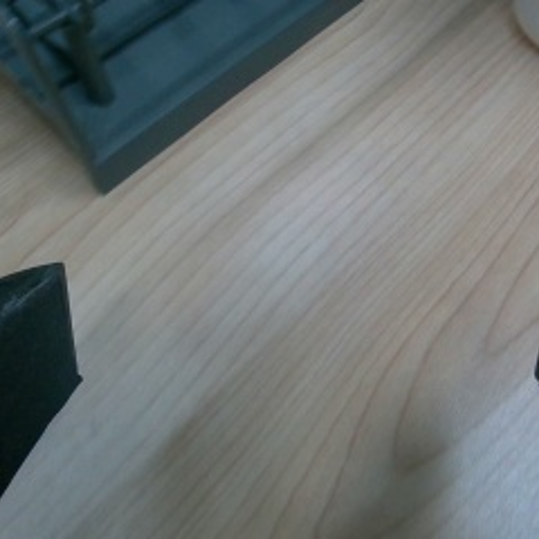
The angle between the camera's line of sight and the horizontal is 61 deg.
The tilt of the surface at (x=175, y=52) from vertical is 72 deg.
